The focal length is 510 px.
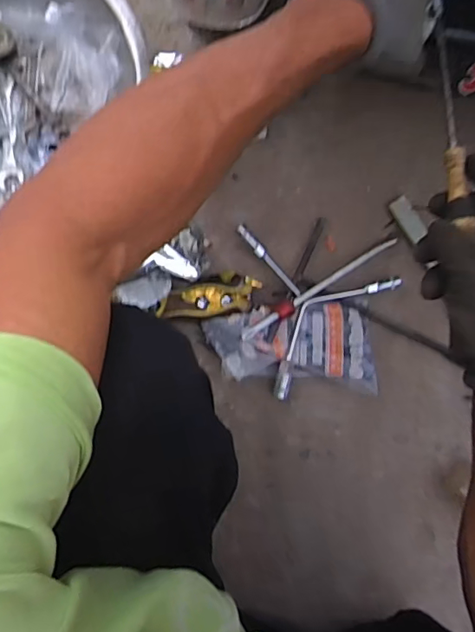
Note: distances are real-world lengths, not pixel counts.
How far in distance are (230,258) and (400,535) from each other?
46.6 cm

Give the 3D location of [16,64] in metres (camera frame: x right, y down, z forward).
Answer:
(-0.291, -0.331, 0.670)

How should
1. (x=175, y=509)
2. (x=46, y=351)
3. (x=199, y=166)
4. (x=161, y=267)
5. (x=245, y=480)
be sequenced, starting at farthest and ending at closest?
(x=245, y=480), (x=161, y=267), (x=175, y=509), (x=199, y=166), (x=46, y=351)

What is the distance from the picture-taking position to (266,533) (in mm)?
725

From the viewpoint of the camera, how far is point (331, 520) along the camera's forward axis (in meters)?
0.73

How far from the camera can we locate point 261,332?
2.264 ft

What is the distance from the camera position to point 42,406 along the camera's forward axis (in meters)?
0.21

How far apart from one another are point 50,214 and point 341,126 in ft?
1.92

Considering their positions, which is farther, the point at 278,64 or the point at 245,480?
the point at 245,480

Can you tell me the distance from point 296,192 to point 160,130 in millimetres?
466

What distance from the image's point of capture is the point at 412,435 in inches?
29.16

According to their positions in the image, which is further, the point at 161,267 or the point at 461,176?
the point at 161,267

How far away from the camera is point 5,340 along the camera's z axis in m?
0.20

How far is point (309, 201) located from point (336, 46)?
0.39 m

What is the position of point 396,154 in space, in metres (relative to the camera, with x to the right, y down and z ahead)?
(0.223, -0.226, 0.713)

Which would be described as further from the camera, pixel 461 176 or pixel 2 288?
pixel 461 176

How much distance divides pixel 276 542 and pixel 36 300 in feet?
2.02

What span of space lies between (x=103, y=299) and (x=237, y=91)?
146mm

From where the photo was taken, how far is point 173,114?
282mm

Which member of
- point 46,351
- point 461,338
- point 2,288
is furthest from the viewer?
point 461,338

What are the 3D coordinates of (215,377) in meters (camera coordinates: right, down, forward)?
(-0.030, 0.085, 0.702)

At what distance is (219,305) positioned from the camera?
2.357 ft

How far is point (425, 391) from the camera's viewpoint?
2.396ft
